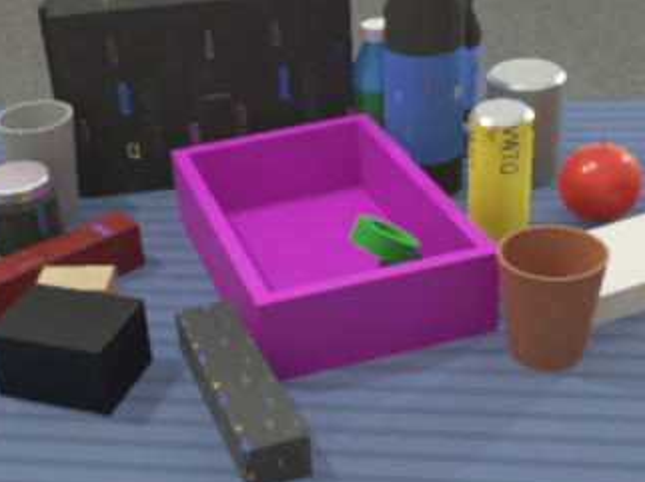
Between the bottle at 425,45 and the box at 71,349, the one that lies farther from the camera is the bottle.
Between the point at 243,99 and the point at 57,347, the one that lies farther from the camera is the point at 243,99.
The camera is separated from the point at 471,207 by 105.8 centimeters.
